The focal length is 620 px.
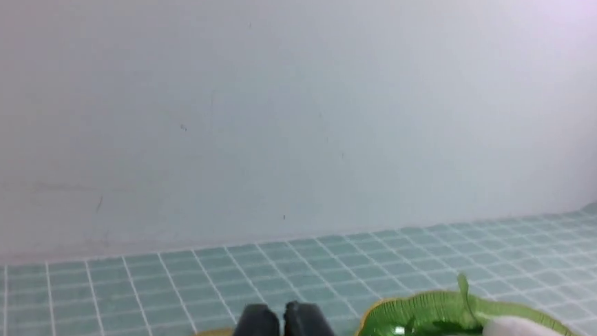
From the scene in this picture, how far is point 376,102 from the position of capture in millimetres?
927

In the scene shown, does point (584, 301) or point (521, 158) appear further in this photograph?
point (521, 158)

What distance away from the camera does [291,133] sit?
0.889m

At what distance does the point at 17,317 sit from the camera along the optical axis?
26.15 inches

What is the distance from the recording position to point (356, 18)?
2.862ft

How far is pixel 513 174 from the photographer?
3.541 feet

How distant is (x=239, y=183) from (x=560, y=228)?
55.7cm

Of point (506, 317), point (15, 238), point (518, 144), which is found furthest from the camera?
point (518, 144)

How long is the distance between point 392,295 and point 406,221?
0.250 metres

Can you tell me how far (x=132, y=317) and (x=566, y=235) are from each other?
0.716 metres

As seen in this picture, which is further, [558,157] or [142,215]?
[558,157]

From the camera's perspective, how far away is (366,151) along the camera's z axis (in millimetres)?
947

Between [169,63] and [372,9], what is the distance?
293 millimetres

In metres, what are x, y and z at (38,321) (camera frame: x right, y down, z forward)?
(-0.282, 0.167, 0.659)

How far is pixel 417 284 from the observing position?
2.701ft

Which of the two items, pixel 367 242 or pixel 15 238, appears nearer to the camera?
pixel 15 238

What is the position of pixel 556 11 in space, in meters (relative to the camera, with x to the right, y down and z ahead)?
(0.401, -0.243, 1.003)

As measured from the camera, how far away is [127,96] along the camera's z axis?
782mm

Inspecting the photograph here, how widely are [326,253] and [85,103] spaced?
38.6 cm

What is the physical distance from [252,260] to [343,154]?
8.45 inches

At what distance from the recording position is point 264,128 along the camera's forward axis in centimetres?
87.0

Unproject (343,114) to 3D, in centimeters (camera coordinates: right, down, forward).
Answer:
(6.6, -7.8, 91.2)

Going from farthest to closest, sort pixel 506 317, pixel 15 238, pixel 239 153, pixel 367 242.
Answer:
pixel 367 242, pixel 239 153, pixel 15 238, pixel 506 317
